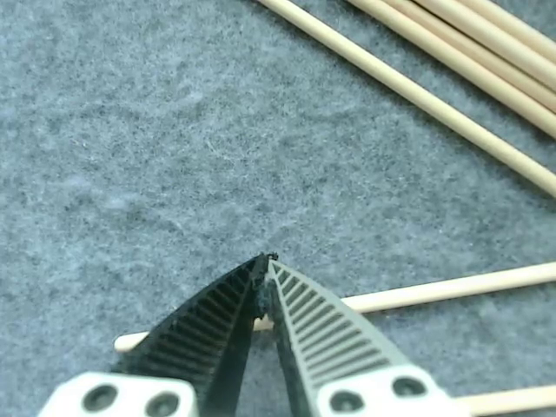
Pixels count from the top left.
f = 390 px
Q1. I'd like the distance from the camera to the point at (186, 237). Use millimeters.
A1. 137 millimeters

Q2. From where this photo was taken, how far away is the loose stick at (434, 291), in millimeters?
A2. 123 millimeters

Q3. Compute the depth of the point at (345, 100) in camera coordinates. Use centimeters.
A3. 14 centimeters

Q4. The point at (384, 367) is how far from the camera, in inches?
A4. 3 inches

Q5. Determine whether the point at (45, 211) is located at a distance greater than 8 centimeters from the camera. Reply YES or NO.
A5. YES

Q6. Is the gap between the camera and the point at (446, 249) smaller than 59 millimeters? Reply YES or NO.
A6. NO

